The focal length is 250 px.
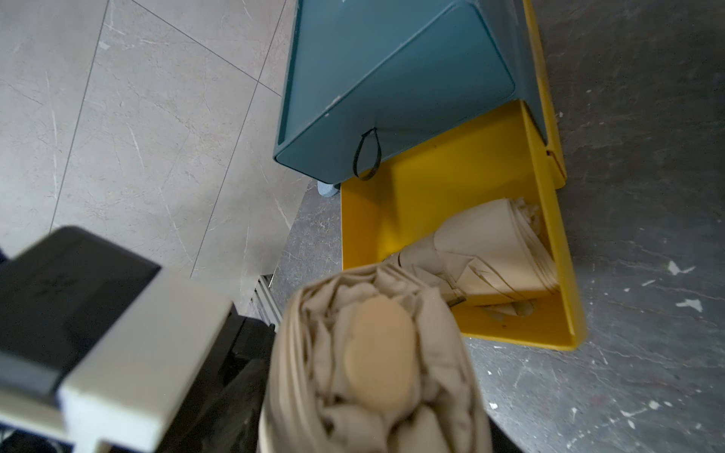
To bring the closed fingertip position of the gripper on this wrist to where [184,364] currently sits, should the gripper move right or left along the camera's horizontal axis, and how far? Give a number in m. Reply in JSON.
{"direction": "left", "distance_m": 0.045}

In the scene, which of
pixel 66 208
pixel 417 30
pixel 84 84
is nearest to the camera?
pixel 417 30

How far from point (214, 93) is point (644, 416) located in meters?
0.729

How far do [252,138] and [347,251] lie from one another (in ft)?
1.487

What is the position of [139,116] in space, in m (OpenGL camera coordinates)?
(-0.404, 0.200, -0.489)

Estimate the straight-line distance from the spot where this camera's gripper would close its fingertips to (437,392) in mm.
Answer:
34

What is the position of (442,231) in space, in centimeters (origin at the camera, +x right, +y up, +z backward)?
(7.6, -0.3, -20.7)

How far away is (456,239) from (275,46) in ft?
1.942

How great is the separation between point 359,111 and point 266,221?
1.865 feet

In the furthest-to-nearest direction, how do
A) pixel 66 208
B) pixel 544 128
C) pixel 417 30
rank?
pixel 66 208, pixel 544 128, pixel 417 30

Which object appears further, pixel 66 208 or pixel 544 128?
pixel 66 208

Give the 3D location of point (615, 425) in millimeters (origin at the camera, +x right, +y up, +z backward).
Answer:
(205, -142, -195)

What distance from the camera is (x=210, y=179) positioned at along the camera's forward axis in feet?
1.930

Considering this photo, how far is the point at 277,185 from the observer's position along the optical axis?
2.211 feet

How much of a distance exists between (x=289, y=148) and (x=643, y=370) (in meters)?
0.320

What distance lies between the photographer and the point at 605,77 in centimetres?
24.7

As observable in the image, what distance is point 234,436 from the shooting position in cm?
6.4

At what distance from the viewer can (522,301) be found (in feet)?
0.601

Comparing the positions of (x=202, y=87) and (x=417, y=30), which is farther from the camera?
(x=202, y=87)

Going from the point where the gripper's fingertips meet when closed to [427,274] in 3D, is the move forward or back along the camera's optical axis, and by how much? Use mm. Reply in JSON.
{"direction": "forward", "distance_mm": 109}

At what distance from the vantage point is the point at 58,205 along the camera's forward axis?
1.541 feet

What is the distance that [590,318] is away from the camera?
0.714 ft

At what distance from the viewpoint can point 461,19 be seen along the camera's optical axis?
0.121 m

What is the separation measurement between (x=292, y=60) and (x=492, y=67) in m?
0.200

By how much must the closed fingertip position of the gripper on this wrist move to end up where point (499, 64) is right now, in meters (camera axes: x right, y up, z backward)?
(0.078, 0.135, -0.046)

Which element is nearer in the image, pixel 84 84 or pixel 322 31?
pixel 322 31

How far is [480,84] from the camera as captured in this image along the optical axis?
15.2cm
